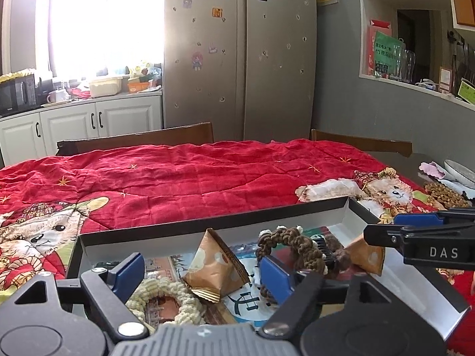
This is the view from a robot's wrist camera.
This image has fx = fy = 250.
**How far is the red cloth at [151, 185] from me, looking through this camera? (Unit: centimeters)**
38.9

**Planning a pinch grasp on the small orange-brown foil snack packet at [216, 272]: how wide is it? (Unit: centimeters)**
4.4

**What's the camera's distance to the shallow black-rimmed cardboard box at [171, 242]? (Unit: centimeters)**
23.9

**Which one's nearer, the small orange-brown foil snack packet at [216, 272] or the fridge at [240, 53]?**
small orange-brown foil snack packet

